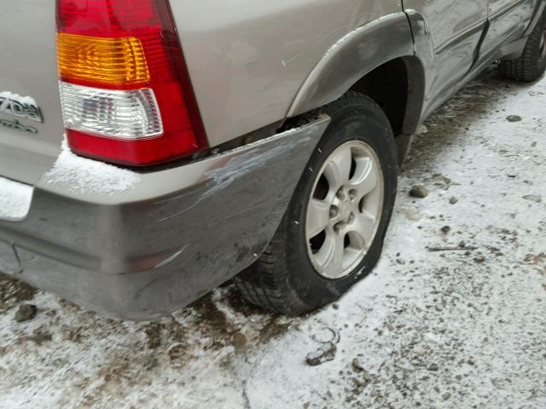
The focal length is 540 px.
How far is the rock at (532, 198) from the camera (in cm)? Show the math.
Edge pixels: (522, 197), (541, 200)
Actual span ≈ 9.6 cm
Span in pixels = √((541 - 522)² + (200 - 197)²) = 19 px
Depth = focal length · actual span / span in pixels = 540 · 9.6 / 19 = 272.8 cm
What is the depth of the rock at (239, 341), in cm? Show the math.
Edge pixels: (239, 332), (239, 351)
Actual span ≈ 7.3 cm
Span in pixels = 351 - 332 = 19 px
Depth = focal length · actual span / span in pixels = 540 · 7.3 / 19 = 207.5 cm
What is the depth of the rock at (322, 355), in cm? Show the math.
Edge pixels: (305, 360), (336, 349)
Actual span ≈ 12.0 cm
Span in pixels = √((336 - 305)² + (360 - 349)²) = 33 px
Depth = focal length · actual span / span in pixels = 540 · 12.0 / 33 = 196.4 cm
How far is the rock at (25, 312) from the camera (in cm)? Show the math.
Edge pixels: (15, 313), (36, 313)
Actual span ≈ 8.4 cm
Span in pixels = 36 - 15 = 21 px
Depth = focal length · actual span / span in pixels = 540 · 8.4 / 21 = 216.0 cm
